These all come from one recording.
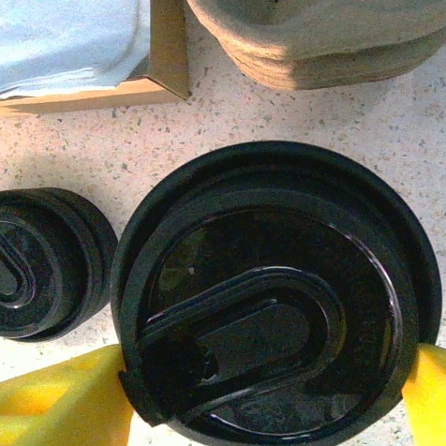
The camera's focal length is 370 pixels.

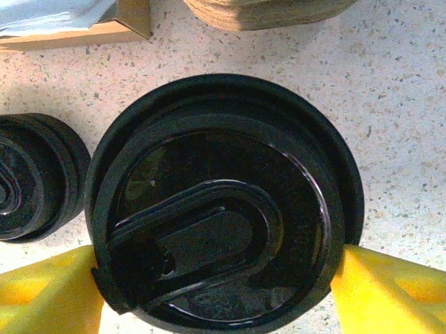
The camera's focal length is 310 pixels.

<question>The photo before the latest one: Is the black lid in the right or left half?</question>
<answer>left</answer>
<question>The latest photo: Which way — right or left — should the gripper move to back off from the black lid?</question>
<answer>right</answer>
